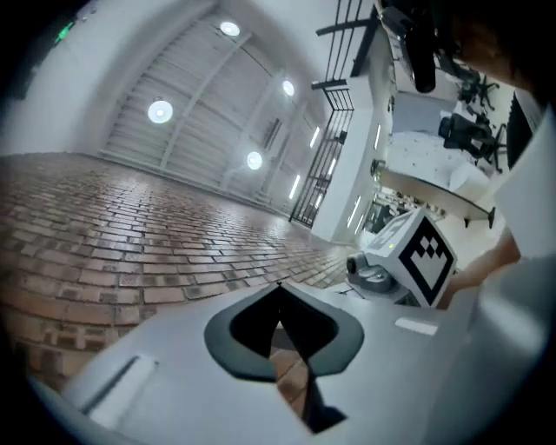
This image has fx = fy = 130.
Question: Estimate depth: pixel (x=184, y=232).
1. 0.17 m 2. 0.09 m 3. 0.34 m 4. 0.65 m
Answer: 4.

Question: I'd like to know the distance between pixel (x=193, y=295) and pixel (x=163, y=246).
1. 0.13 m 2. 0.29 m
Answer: 2.

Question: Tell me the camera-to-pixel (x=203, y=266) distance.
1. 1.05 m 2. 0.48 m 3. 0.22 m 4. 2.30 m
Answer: 2.

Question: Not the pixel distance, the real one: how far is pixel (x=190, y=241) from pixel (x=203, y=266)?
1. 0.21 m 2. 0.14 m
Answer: 1.

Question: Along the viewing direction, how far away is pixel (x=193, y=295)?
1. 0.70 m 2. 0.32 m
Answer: 2.

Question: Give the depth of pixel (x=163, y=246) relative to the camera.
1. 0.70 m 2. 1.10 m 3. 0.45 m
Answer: 3.

